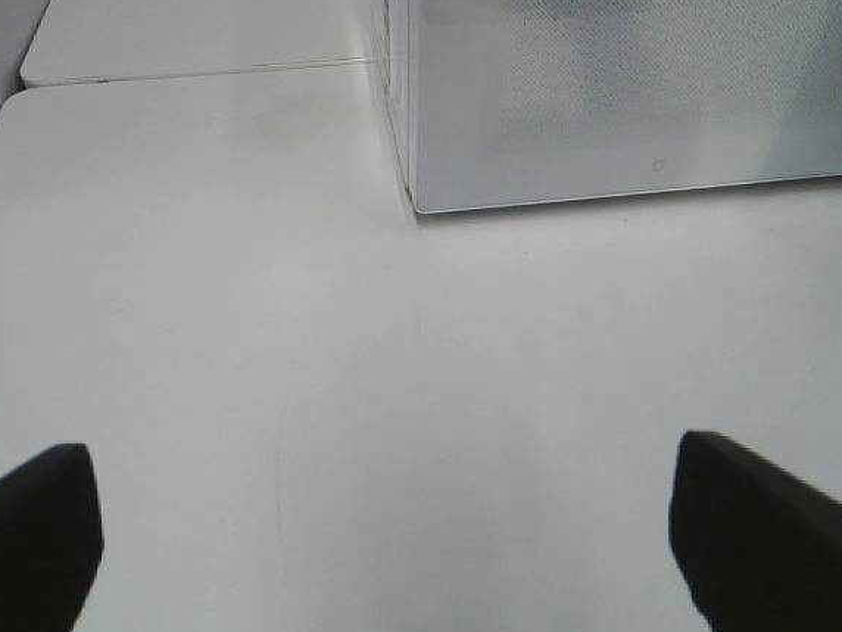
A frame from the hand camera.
How far ahead, along the approach direction, is the microwave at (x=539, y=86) from the gripper fingers? No need to be exact. Spell it out.
Answer:
Three hundred seventy-two millimetres.
For a straight-on approach to the microwave, what lateral and vertical repositioning does the gripper need first? No need to be exact. Spell it out.
Answer:
Right by one hundred seven millimetres, up by thirty millimetres.
